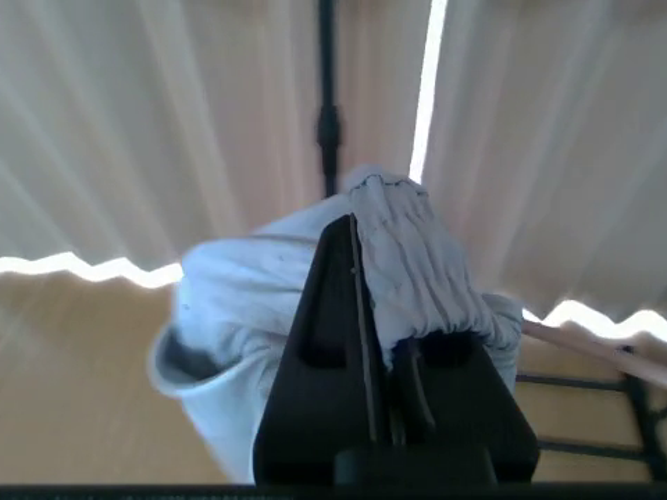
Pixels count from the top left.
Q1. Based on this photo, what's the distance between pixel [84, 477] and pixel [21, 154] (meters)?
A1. about 0.750 meters

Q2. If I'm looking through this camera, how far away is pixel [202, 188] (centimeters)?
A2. about 100.3 centimeters

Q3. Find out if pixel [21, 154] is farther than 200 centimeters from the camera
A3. no

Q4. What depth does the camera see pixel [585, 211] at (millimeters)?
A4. about 883 millimeters

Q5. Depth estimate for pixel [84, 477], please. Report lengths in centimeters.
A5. about 106.2 centimeters

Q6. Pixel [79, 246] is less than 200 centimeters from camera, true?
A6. yes

